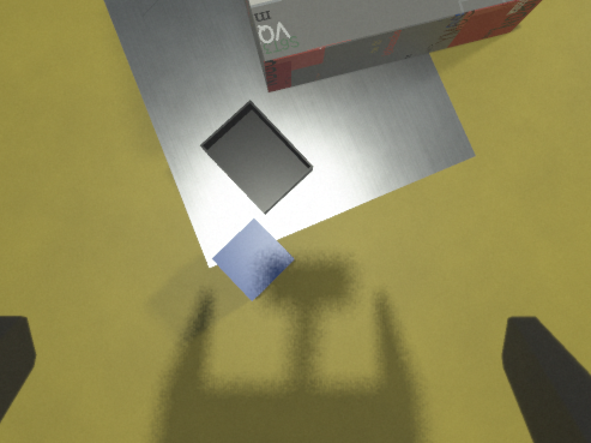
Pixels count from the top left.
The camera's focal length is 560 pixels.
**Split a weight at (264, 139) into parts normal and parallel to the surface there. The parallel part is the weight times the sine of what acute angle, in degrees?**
0°

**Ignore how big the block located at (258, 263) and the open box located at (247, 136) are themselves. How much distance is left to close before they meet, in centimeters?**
0.7 centimetres

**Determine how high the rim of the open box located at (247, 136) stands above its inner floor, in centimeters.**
2.0 centimetres

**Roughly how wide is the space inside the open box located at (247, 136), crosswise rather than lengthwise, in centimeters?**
4.6 centimetres

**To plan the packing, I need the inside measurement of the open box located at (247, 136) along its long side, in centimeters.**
6.4 centimetres

